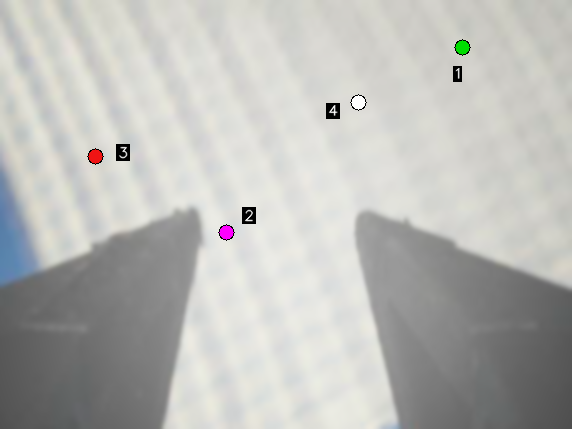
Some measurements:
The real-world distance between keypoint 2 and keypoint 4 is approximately three inches.
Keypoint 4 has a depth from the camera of fourteen inches.
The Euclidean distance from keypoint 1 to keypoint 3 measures seven inches.
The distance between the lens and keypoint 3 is thirteen inches.
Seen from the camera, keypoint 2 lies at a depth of thirteen inches.
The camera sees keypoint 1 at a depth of fourteen inches.
